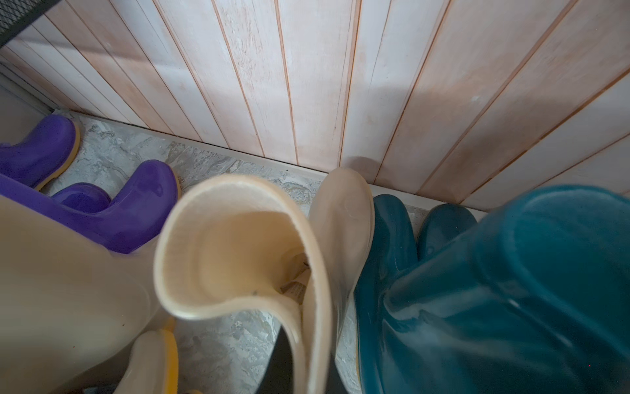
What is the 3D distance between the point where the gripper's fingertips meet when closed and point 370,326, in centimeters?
18.4

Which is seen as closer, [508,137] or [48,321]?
[48,321]

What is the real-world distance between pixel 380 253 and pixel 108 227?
0.349 meters

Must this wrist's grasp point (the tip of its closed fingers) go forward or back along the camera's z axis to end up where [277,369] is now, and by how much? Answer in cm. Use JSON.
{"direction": "back", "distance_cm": 2.9}

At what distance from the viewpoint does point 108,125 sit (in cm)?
48.2

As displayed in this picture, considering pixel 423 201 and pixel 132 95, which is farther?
pixel 132 95

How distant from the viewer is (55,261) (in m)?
0.161

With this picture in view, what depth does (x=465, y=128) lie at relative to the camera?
239 mm

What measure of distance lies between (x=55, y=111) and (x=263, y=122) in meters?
0.547

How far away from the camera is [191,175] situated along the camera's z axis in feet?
1.338

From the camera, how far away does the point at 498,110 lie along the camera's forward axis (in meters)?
0.213

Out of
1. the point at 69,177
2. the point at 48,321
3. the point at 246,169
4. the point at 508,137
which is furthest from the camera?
the point at 69,177

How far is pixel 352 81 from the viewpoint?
245 mm

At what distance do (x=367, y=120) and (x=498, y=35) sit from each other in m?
0.132

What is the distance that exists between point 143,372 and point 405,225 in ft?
1.049

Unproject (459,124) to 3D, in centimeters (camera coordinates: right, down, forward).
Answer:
(17.1, -7.1, 23.9)

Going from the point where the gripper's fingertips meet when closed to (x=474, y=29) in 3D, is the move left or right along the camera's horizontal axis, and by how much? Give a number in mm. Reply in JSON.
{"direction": "right", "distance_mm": 134}

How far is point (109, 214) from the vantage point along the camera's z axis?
30.0cm

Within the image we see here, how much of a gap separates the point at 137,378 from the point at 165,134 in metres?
0.406

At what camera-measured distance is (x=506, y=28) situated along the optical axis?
0.165m

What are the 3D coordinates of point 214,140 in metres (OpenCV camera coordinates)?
(-0.176, -0.101, 0.439)

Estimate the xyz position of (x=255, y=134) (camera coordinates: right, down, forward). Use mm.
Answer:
(-82, -97, 381)

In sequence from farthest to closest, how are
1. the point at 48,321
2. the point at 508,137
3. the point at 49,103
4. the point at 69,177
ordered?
1. the point at 49,103
2. the point at 69,177
3. the point at 508,137
4. the point at 48,321

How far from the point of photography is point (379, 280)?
0.253m

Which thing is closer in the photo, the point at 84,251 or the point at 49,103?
the point at 84,251

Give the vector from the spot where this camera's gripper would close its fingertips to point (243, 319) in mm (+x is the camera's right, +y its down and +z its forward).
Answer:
(-82, 111, 210)

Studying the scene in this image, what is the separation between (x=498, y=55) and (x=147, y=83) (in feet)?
1.518
